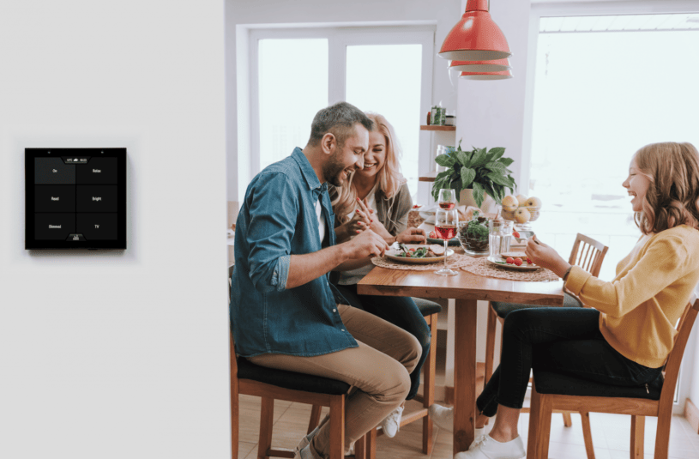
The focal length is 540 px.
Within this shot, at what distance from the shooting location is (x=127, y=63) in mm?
465

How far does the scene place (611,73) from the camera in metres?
2.84

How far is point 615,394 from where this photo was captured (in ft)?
5.19

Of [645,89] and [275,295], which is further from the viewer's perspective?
[645,89]

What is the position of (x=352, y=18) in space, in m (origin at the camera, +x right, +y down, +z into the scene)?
(0.03, -1.50, 3.81)

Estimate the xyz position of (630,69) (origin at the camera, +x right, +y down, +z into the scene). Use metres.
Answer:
(1.51, -0.85, 2.81)

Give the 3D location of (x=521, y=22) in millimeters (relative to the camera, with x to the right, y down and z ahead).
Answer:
(862, -1032, 2641)

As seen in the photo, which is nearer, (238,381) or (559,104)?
(238,381)

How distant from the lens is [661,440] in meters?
1.59

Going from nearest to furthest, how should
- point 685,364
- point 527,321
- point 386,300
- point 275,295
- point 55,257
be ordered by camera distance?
point 55,257, point 275,295, point 527,321, point 386,300, point 685,364

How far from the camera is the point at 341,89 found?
4102 mm

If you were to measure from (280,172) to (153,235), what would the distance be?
1056mm

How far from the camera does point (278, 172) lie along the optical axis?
1.52 metres

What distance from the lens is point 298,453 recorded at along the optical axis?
68.4 inches

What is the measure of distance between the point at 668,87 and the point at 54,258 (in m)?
3.08

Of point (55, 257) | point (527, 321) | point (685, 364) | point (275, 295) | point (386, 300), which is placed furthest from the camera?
point (685, 364)

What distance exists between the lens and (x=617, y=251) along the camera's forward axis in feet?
9.65

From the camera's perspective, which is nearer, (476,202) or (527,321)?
(527,321)

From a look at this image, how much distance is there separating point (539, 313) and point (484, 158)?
907 millimetres

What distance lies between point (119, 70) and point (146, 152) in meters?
0.07

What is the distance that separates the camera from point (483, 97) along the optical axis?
2764 millimetres

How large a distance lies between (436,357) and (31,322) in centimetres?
334

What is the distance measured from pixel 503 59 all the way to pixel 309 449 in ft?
5.76
